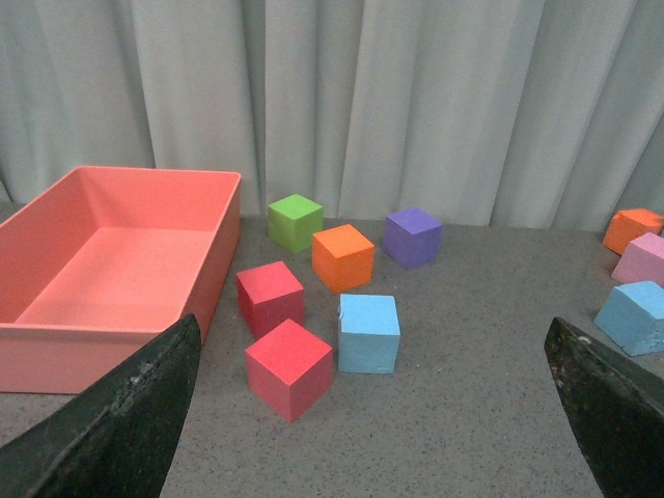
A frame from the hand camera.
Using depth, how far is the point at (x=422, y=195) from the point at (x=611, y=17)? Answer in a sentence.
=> The point at (x=422, y=195) and the point at (x=611, y=17) sit about 34.4 centimetres from each other.
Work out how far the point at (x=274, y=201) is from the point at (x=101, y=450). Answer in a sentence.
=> The point at (x=274, y=201) and the point at (x=101, y=450) sit about 65.5 centimetres from each other.
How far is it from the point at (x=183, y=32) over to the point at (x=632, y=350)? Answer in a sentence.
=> The point at (x=183, y=32) and the point at (x=632, y=350) sit about 70.5 centimetres from each other.
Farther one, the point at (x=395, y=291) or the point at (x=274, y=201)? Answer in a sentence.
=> Looking at the point at (x=395, y=291) and the point at (x=274, y=201), the one further back is the point at (x=274, y=201).
